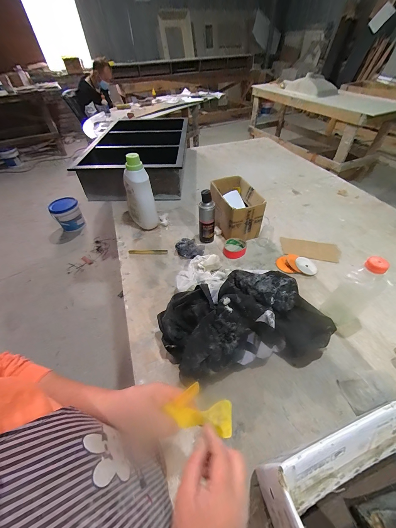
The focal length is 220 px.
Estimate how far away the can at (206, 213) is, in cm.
79.2
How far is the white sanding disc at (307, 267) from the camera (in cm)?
75.8
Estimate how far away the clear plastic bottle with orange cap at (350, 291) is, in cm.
55.0
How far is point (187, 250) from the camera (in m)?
0.793
